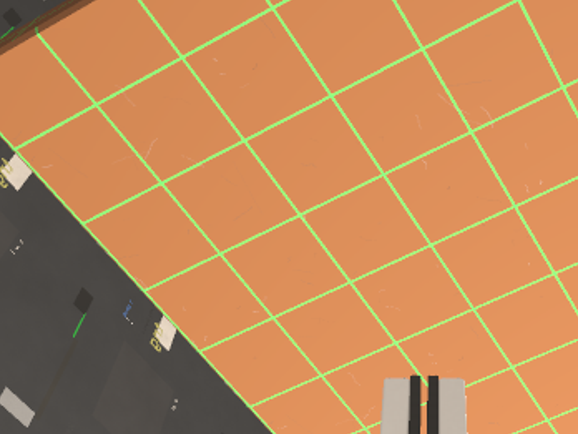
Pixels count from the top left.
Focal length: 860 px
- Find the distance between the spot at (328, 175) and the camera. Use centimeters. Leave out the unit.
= 33.9
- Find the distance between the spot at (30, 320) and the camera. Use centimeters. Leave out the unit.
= 75.3
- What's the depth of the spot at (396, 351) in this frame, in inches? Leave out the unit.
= 15.2
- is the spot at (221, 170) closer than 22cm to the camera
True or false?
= false
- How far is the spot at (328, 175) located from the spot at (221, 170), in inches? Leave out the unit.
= 1.6
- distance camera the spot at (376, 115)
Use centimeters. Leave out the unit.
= 32.2
